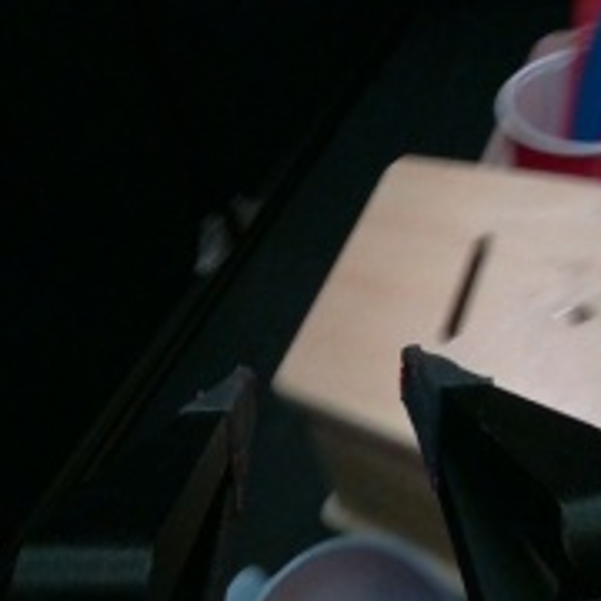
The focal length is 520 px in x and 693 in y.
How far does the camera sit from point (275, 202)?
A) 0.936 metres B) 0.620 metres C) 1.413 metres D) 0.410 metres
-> B) 0.620 metres
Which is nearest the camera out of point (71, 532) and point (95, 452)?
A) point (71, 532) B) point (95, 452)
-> A) point (71, 532)
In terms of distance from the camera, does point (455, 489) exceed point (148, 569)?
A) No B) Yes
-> B) Yes
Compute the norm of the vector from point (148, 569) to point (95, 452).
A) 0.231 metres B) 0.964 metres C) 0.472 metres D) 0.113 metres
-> C) 0.472 metres
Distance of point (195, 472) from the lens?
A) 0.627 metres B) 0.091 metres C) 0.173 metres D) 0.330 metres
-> B) 0.091 metres
